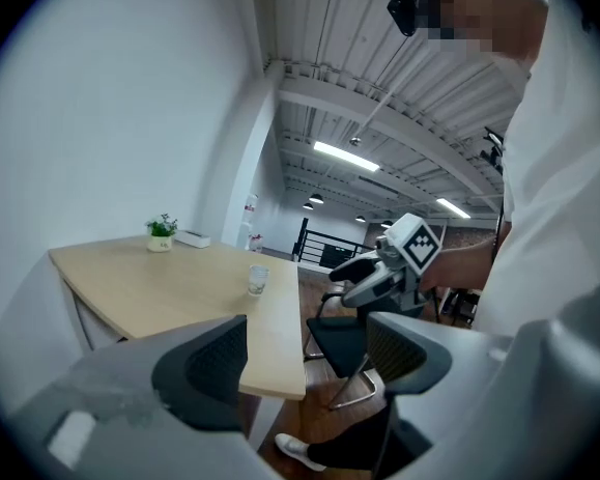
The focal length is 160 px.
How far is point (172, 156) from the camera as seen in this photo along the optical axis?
30.61 inches

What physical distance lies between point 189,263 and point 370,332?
0.773 m

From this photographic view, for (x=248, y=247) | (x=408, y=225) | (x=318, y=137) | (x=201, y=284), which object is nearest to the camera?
(x=408, y=225)

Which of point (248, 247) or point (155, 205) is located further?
point (248, 247)

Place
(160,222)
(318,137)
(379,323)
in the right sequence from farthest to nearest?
(318,137)
(160,222)
(379,323)

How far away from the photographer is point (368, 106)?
5.064 feet

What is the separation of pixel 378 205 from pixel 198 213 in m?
4.986

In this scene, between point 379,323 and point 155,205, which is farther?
point 155,205

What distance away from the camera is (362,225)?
4858 millimetres

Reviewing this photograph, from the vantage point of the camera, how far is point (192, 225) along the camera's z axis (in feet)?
4.074

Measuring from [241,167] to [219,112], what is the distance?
549 millimetres

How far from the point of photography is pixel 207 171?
1.225 meters

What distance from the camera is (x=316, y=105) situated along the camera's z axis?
1.617 meters

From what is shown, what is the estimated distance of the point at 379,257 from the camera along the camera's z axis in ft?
0.902

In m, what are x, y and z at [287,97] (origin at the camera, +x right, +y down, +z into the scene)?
(-0.162, -1.824, 1.573)

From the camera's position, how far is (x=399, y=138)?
1.716 m

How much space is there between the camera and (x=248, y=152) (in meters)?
1.411

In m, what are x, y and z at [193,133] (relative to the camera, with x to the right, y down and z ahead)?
(-0.782, -0.772, 0.868)

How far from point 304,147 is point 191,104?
3.021 meters

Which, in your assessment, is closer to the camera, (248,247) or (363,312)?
(363,312)

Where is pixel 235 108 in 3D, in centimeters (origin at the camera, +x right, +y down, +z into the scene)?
(-64.6, -131.2, 120.6)

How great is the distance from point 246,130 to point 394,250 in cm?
167.7

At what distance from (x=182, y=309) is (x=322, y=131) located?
3.338m
